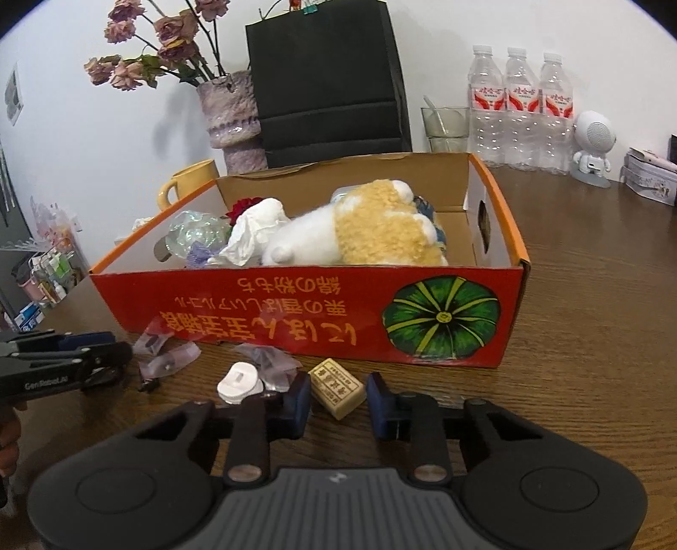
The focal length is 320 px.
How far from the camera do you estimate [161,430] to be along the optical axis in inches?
2.69

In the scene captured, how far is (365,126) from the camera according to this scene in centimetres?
47.2

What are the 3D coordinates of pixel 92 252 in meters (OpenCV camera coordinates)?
(-1.282, -0.153, 1.289)

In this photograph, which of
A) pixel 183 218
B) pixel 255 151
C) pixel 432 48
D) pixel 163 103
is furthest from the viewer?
pixel 163 103

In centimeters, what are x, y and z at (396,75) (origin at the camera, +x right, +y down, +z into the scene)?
(9.3, -33.0, 43.8)

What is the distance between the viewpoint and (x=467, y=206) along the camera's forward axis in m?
0.327

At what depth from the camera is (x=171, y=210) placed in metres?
0.325

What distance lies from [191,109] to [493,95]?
696mm

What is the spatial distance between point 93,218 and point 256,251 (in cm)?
140.1

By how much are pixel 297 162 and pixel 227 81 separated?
0.221 meters

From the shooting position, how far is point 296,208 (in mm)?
393

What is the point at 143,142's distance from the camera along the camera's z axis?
0.785m

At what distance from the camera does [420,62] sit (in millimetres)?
472

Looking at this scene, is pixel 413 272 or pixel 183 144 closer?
pixel 413 272

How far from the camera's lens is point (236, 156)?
1.943 ft

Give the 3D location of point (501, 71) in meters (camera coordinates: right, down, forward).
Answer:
(0.273, -0.355, 0.404)

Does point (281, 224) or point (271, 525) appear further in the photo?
point (281, 224)

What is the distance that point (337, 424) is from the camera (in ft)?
0.483

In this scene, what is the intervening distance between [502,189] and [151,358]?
0.467 m

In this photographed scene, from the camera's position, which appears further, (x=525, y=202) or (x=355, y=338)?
(x=525, y=202)

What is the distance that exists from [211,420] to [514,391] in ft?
0.500

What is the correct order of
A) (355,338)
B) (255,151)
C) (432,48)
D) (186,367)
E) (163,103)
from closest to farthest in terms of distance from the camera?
(355,338) < (186,367) < (432,48) < (255,151) < (163,103)

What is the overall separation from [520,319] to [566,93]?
1.491 ft
